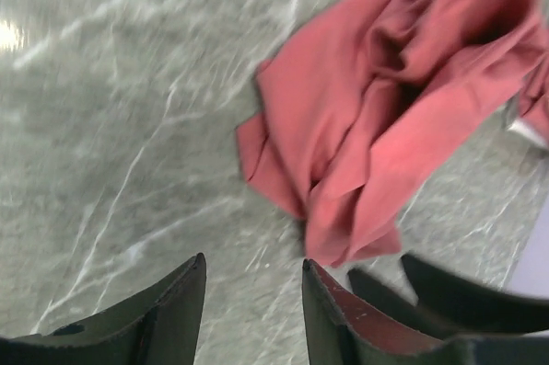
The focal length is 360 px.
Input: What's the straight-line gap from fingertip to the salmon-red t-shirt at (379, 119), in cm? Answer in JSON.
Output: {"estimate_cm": 17.6}
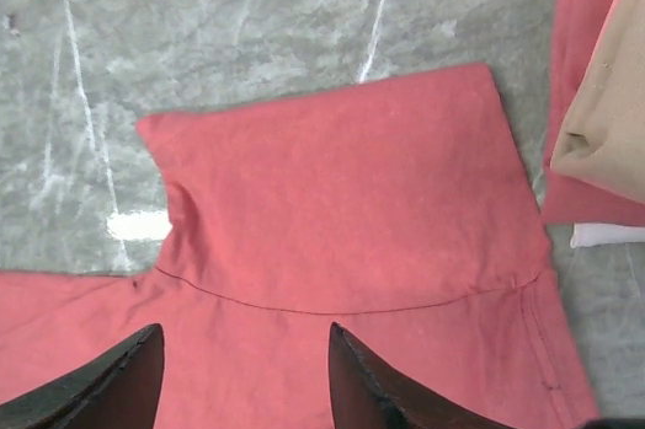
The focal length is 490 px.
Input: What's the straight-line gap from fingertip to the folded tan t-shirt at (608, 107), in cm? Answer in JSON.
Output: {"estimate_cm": 12.9}
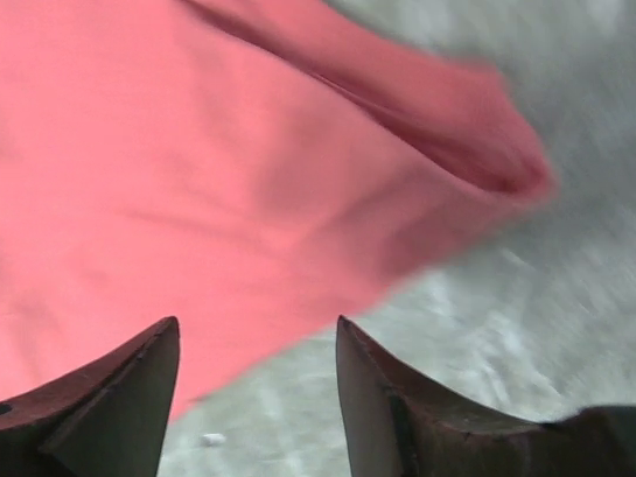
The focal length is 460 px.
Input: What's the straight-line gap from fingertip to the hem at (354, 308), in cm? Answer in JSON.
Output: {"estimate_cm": 5.9}
